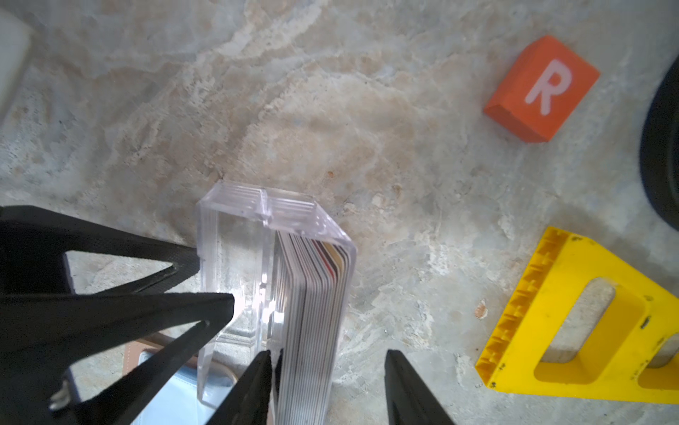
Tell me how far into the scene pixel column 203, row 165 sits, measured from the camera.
Approximately 14.2 centimeters.
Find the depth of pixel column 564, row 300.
Approximately 12.7 centimeters.
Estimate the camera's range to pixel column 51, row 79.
13.7 centimeters or so.
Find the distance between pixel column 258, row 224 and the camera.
About 14.8 centimeters from the camera.
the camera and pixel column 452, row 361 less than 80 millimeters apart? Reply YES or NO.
NO
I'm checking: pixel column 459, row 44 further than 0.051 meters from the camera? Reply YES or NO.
YES
